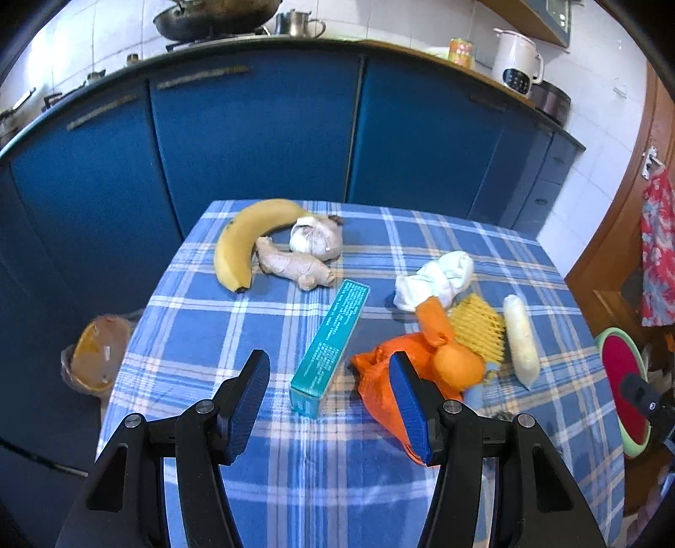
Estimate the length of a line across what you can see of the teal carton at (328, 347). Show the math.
Physical size ≈ 2.0 cm
Opposite edges: (312, 341), (343, 354)
Apparent size = √((343 - 312)² + (354 - 341)²) = 34 px
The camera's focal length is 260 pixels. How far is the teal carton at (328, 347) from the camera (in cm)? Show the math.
Depth = focal length × physical size / apparent size = 260 × 2.0 / 34 = 15.3 cm
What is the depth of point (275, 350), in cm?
19.8
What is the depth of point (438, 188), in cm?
64.2
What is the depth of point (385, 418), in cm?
14.1
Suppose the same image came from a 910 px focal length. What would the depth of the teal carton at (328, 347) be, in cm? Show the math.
Depth = focal length × physical size / apparent size = 910 × 2.0 / 34 = 53.5 cm
